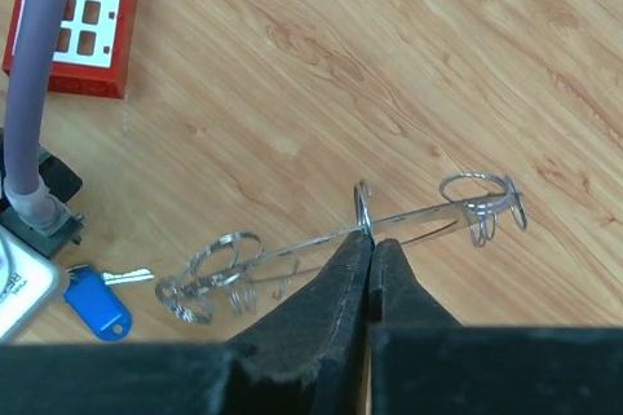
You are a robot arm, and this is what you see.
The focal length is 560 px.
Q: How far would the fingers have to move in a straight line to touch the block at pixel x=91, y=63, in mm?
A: 285 mm.
